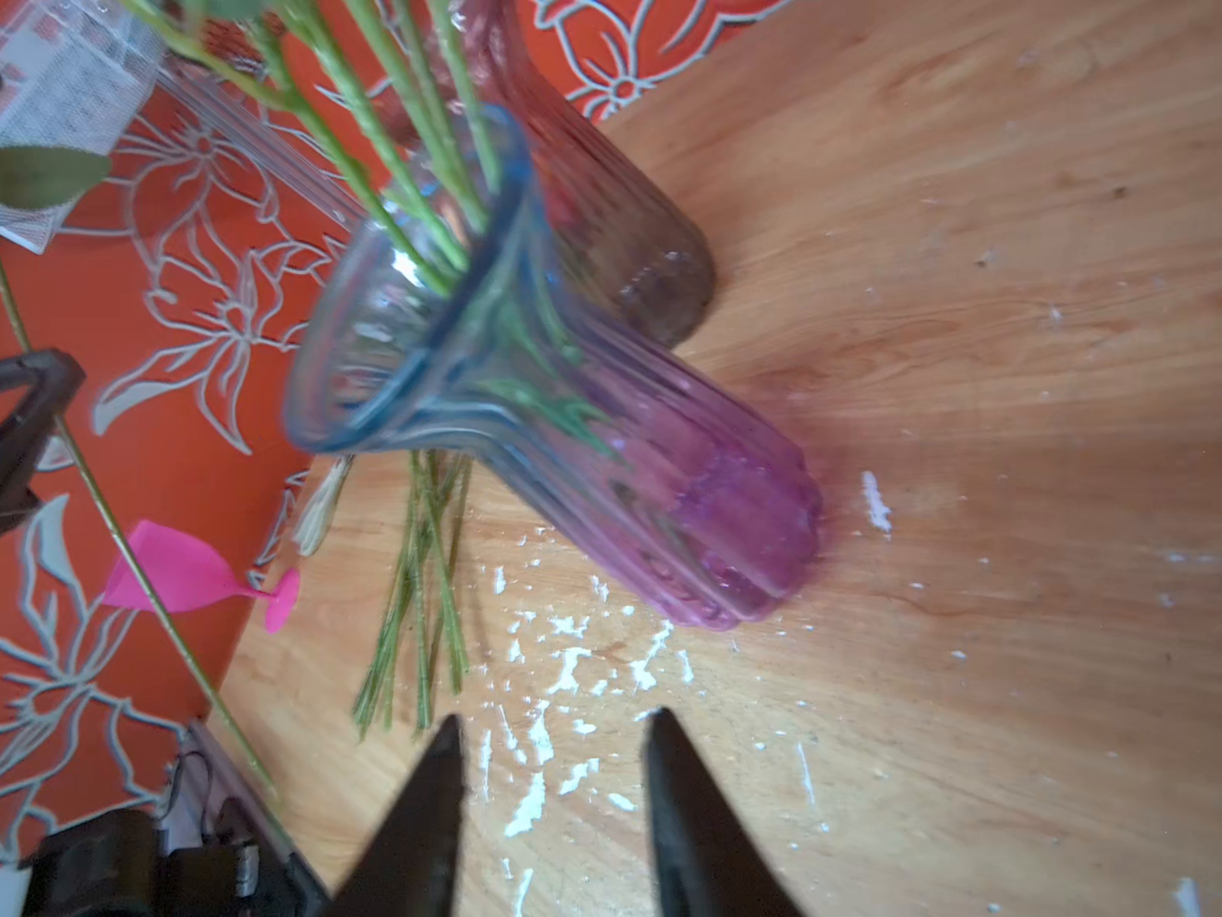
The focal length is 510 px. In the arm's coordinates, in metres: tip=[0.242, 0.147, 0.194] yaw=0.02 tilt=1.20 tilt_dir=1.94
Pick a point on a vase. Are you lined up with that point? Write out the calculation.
Vase: at (497, 371)
Spot straight below the gripper: (850, 777)
Error right in the image ≈ -0.001 m
Error up in the image ≈ 0.071 m
Image right, in the arm's axes = (cos(yaw), sin(yaw)) = (cos(0.02), sin(0.02)) = (1.000, 0.020)
Image up, in the arm's axes = (-sin(yaw), cos(yaw)) = (-0.020, 1.000)
Move = error right * image right + error up * image up = -0.001 * (1.000, 0.020) + 0.071 * (-0.020, 1.000) = (-0.002, 0.071) m
Goal = tip + move = (0.242, 0.147) + (-0.002, 0.071) = (0.240, 0.218) m
Distance to move = sqrt((-0.002)^2 + 0.071^2) = 0.071 m
Lined up (within 0.02 m)? 0.071 >= 0.02, so no
